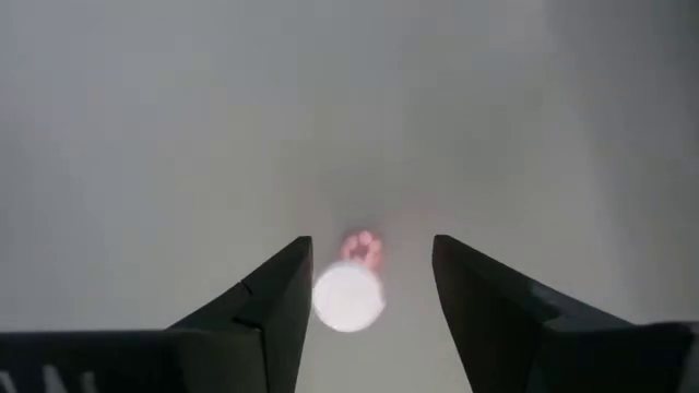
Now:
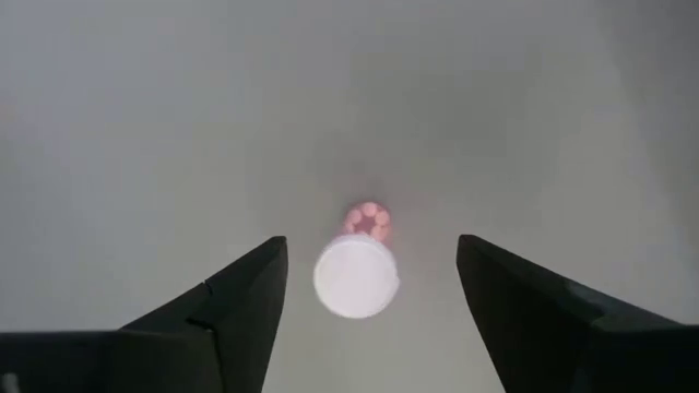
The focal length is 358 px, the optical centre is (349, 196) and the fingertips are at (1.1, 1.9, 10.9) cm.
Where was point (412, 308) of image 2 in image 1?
[396, 327]
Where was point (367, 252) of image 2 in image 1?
[360, 277]
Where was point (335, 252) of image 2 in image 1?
[332, 276]
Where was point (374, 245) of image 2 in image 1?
[366, 270]
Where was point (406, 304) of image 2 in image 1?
[391, 323]
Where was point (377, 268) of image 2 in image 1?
[367, 290]
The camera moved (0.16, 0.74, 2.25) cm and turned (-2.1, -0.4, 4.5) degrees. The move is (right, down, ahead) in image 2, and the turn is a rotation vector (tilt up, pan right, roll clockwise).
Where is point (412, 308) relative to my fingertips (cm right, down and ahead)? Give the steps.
In image 1: (396, 327)
Lens distortion: small
Without the rotation = (396, 327) rotated by (2.1, 0.4, -4.5) degrees = (407, 308)
Disparity in x = 407 - 412 = -5 px, too small to triangulate
Depth: about 17.3 cm
Right of the camera = (x - centre x) * depth / focal length = (412 - 349) * 17.3 / 358 = 3.0 cm
Down from the camera = (y - centre y) * depth / focal length = (308 - 196) * 17.3 / 358 = 5.4 cm
From the fingertips = (right, down, depth) - fingertips = (3.0, 5.4, 17.3) - (1.1, 1.9, 10.9) = (1.9, 3.5, 6.4) cm
Between the fingers? no
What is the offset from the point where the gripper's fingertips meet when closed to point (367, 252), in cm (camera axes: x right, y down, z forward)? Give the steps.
In image 1: (360, 277)
Lens distortion: small
Without the rotation = (360, 277) rotated by (2.1, 0.4, -4.5) degrees = (368, 262)
Disparity in y = 262 - 252 = 10 px
Pixels from centre = 262 - 196 = 66 px
Depth = (focal length * move down - pixels from centre * move ahead) / disparity = (358 * 0.74 - 66 * 2.25) / 10 = (264.92 - 148.5) / 10 = 116.42 / 10 = 11.6 cm
Right of the camera = (x - centre x) * depth / focal length = (367 - 349) * 11.6 / 358 = 0.6 cm
Down from the camera = (y - centre y) * depth / focal length = (252 - 196) * 11.6 / 358 = 1.8 cm
From the fingertips = (right, down, depth) - fingertips = (0.6, 1.8, 11.6) - (1.1, 1.9, 10.9) = (-0.5, -0.1, 0.7) cm
Between the fingers? maybe
